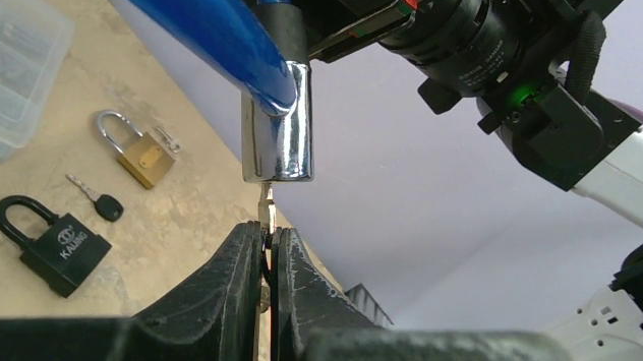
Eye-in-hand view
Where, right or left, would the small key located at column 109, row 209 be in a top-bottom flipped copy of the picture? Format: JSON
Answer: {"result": "left"}
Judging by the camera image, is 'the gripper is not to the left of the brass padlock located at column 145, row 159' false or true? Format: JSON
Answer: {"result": "true"}
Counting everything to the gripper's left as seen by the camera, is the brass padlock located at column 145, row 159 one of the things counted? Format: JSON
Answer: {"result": "yes"}
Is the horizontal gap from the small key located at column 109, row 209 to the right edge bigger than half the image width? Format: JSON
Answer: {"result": "yes"}
